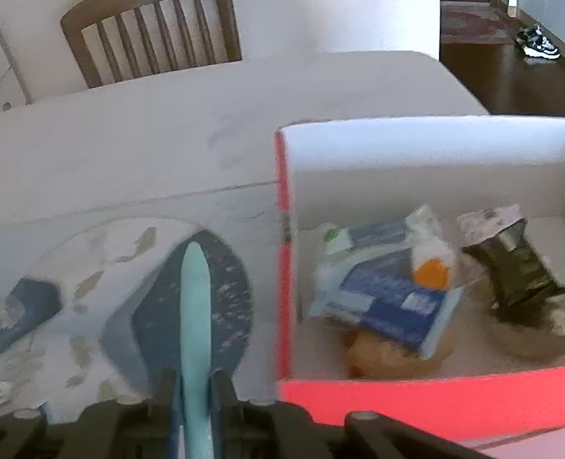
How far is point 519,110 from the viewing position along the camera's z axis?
190.0cm

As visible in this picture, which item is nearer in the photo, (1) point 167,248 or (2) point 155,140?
(1) point 167,248

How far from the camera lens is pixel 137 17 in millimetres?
1141

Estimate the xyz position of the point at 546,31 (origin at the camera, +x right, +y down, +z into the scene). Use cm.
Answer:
(163.5, -119.4, 233.9)

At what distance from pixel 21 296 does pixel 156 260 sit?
0.141 meters

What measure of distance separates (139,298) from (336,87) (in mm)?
382

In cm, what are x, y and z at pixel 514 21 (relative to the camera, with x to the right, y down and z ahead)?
(153.4, -132.8, 255.7)

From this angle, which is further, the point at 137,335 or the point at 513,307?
the point at 137,335

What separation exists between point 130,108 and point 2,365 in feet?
1.325

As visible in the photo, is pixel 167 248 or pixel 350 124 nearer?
pixel 350 124

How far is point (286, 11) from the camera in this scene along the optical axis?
48.59 inches

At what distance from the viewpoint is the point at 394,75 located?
61.6 centimetres

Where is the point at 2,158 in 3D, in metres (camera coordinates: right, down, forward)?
(-0.394, -0.111, 0.585)

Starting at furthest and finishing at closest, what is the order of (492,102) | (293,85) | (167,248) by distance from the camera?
(492,102), (293,85), (167,248)

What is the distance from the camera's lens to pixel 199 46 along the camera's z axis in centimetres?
123.6

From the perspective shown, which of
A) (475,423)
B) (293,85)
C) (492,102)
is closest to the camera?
(475,423)

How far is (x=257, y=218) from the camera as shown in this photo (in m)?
0.443

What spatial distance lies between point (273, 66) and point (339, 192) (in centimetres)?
34.4

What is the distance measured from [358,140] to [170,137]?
278 millimetres

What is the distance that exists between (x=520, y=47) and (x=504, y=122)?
2.495 m

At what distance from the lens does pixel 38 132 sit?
61.8 cm

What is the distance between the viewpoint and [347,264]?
329mm

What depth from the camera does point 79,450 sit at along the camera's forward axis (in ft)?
0.225
